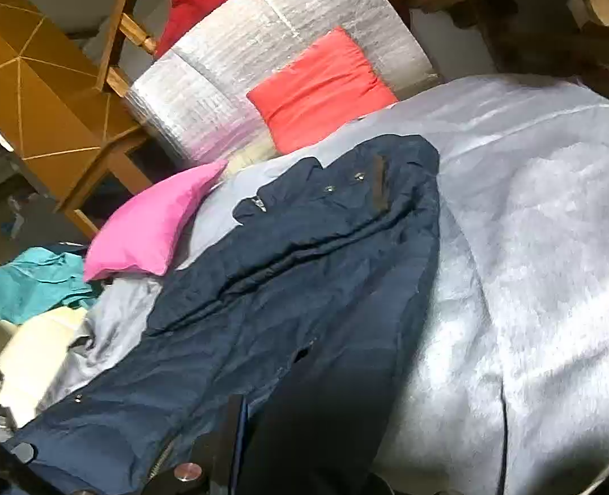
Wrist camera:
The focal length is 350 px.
Figure out whether the spot at 51,161 or the spot at 451,45 is nearer the camera.
spot at 451,45
Out of the spot at 123,69 and the spot at 123,345, which is closer in?
spot at 123,345
Measure how far the spot at 446,397 and the spot at 45,385 are from each other. Answer in inches. Roughly is fine. Leave out the unit.
35
How far does the spot at 446,397 lie from the point of view of this shot? Answer in inches. Roughly is fine. Leave out the unit.
7
Tell me if the spot at 484,304 is farther away than the spot at 45,385. Reply YES or NO.
NO.
How far are the spot at 484,304 and the spot at 451,45 from each other? Answer in inches. Roughly is fine. Leave out the unit.
43
The spot at 123,345 to the spot at 51,161, how far? Answer in inches. Roughly is fine. Leave out the unit.
38
